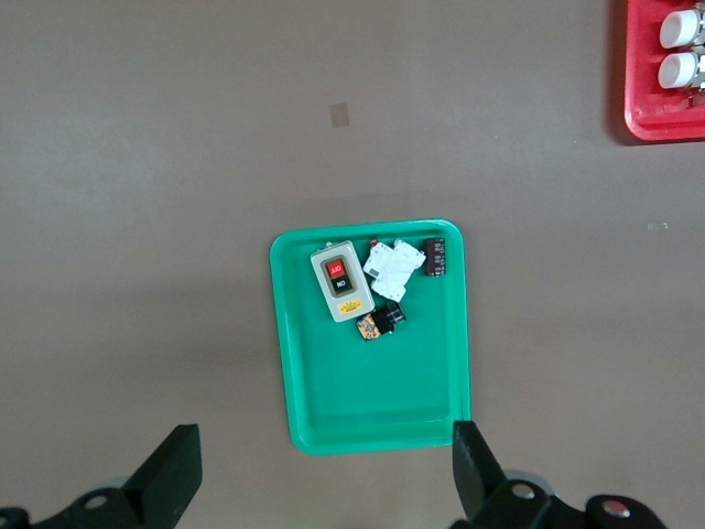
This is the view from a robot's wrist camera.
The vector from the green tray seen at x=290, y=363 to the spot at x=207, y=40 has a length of 0.452 m.
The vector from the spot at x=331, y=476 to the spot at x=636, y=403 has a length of 0.482 m.
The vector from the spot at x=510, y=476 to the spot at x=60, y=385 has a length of 0.706 m.
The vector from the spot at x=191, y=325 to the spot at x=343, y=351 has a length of 0.226 m.
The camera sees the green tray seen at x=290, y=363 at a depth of 0.607 m.
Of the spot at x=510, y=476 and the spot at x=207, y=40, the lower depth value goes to the spot at x=207, y=40.
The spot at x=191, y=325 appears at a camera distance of 0.625 m.
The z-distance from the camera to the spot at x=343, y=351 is 0.628 m.
